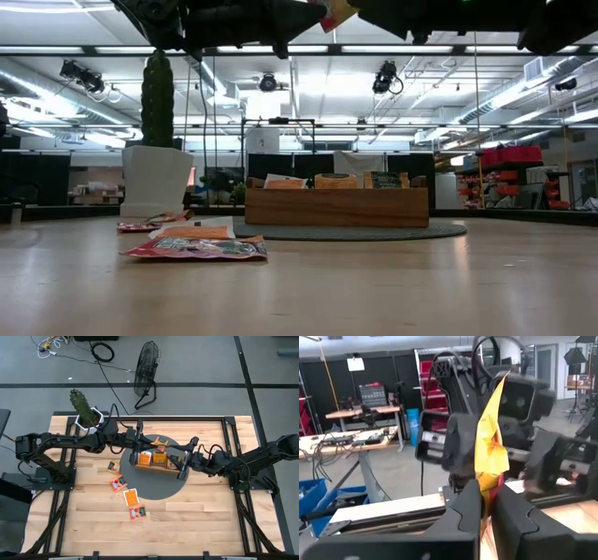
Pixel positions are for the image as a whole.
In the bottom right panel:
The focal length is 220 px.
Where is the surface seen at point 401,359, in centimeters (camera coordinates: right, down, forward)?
(-79.4, -151.4, 393.9)

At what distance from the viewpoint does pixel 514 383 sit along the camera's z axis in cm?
23.0

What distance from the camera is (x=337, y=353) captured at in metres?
4.058

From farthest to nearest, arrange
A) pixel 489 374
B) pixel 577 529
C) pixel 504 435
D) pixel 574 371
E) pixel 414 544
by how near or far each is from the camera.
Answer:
1. pixel 574 371
2. pixel 577 529
3. pixel 489 374
4. pixel 504 435
5. pixel 414 544

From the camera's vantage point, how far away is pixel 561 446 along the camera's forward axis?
0.647ft

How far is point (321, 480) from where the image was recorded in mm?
2600

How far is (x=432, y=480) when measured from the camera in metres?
2.803

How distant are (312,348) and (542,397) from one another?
475.4 centimetres

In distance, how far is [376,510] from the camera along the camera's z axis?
2.208ft

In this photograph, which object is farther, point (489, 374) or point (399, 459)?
point (399, 459)

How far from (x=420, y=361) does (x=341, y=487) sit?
2377 mm

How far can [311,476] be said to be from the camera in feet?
9.986

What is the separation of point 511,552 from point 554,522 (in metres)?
0.016

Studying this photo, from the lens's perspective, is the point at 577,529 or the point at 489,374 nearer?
the point at 489,374

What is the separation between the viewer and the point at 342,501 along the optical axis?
2033 mm

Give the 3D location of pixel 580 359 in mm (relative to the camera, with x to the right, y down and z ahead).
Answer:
(2774, -1860, 4520)

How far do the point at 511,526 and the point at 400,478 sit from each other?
9.800 feet
